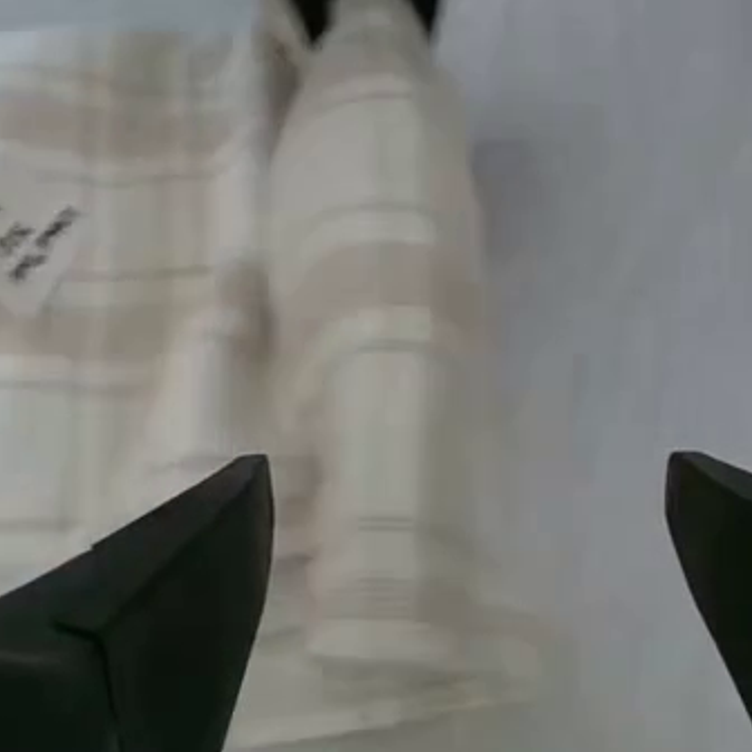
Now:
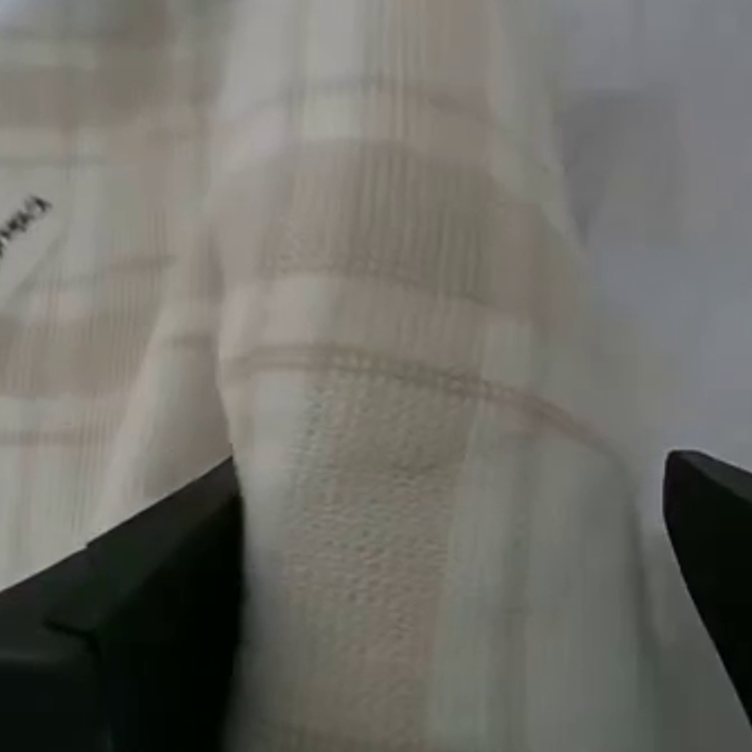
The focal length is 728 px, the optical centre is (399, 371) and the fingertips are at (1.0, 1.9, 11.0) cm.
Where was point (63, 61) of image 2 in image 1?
[84, 99]
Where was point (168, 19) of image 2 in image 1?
[168, 81]
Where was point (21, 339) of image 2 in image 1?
[64, 315]
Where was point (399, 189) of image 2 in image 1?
[436, 274]
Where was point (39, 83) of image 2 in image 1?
[66, 114]
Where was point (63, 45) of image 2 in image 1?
[84, 87]
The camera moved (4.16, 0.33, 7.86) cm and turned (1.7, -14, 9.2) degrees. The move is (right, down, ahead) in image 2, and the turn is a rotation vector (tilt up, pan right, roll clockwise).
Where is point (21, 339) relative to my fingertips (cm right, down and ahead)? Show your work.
In image 1: (64, 315)
Lens distortion: small
With the camera's turn undone = (64, 315) rotated by (-1.7, 14, -9.2) degrees = (258, 377)
Shift in x = 258 - 21 = 237 px
Pixels from centre = 258 - 399 = -141 px
Depth = (focal length * move right - pixels from centre * move ahead) / shift = (728 * 4.16 - (-141) * 7.86) / 237 = (3028.48 - (-1108.26)) / 237 = 4136.74 / 237 = 17.5 cm
Right of the camera = (x - centre x) * depth / focal length = (21 - 399) * 17.5 / 728 = -9.1 cm
Down from the camera = (y - centre y) * depth / focal length = (339 - 371) * 17.5 / 728 = -0.8 cm
Offset = (right, down, depth) - fingertips = (-9.1, -0.8, 17.5) - (1.0, 1.9, 11.0) = (-10.1, -2.7, 6.5) cm
If I closed now, would that point be between the fingertips? no
